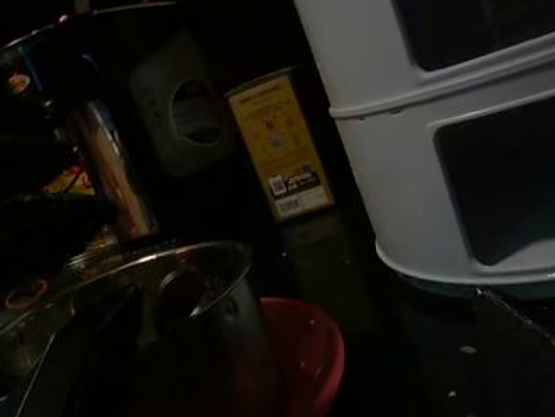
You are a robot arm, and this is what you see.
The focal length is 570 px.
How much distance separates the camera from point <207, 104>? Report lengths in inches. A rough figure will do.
It's about 23 inches away.
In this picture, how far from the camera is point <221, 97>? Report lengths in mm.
About 586 millimeters.
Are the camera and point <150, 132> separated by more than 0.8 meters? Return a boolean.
False
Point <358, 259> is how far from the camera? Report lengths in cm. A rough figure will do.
42 centimeters from the camera.
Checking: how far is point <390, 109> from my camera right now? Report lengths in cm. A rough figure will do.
Its depth is about 28 centimeters.
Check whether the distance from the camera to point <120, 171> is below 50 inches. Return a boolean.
True
